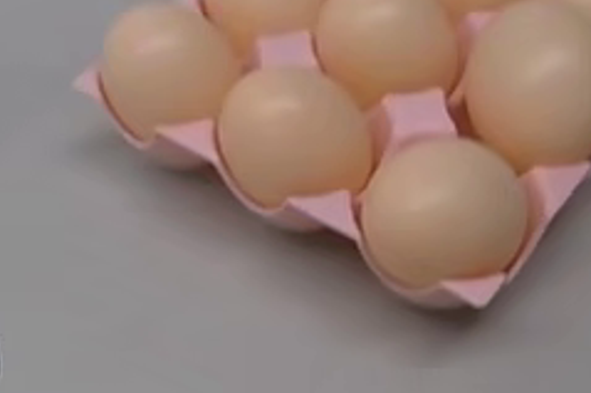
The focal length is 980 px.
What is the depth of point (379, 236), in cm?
23.7
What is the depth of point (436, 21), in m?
0.271
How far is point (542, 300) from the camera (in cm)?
26.3
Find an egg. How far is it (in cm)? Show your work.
Pixel: (446, 211)
Endpoints: (363, 227), (525, 193)
Apparent size = √((525 − 363)² + (227 − 193)²) = 166 px
Real size ≈ 4.1 cm
Distance from the camera = focal length × real size / apparent size = 980 × 4.1 / 166 = 24.2 cm
